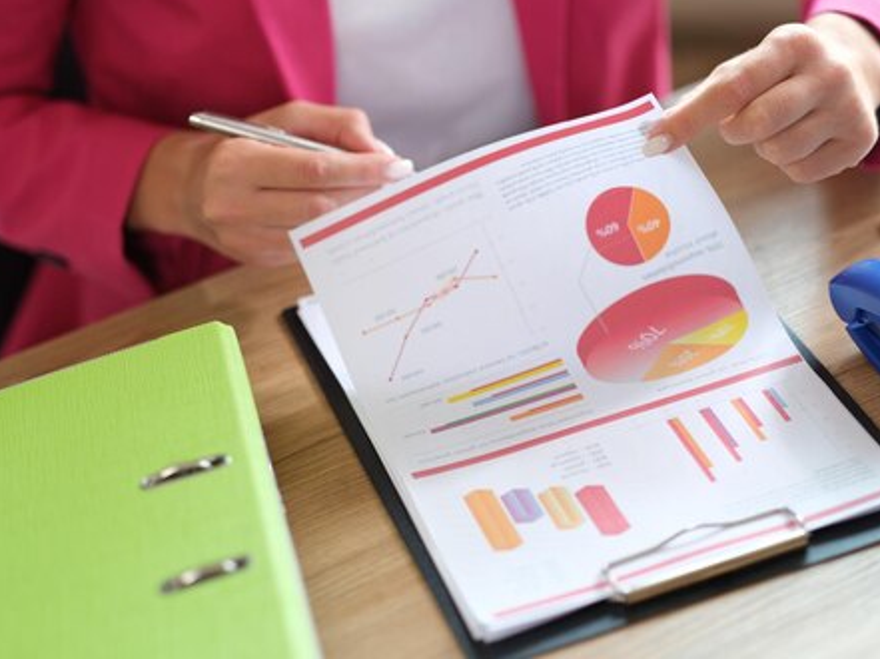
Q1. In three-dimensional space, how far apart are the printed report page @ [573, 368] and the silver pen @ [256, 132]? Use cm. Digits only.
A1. 22.1

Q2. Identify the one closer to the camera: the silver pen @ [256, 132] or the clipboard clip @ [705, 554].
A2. clipboard clip

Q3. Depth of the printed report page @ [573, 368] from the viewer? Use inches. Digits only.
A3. 36.3

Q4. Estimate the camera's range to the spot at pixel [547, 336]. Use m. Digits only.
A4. 0.925

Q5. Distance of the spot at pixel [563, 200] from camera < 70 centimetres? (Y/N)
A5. N.

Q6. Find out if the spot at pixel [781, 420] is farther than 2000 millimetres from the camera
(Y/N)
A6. N.

